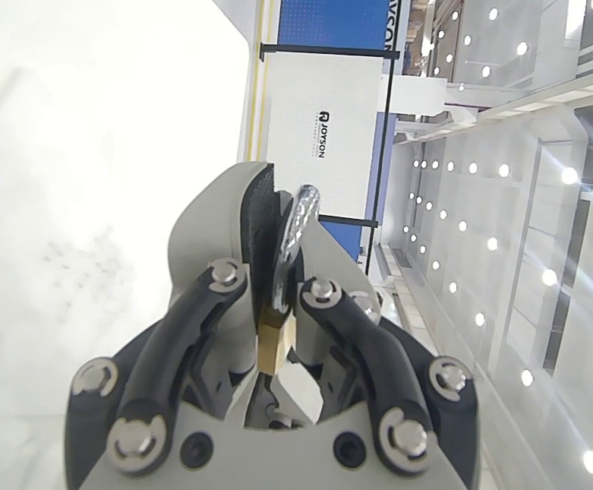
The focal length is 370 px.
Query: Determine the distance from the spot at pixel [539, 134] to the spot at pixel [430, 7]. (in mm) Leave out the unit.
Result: 3164
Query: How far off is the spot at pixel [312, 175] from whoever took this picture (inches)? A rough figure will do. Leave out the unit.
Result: 124
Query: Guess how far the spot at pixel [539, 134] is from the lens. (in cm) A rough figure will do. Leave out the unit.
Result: 531
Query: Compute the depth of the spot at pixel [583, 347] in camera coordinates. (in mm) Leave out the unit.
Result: 4651
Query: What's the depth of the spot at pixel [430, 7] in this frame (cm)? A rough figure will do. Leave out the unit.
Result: 632
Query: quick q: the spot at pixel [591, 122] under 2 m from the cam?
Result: no
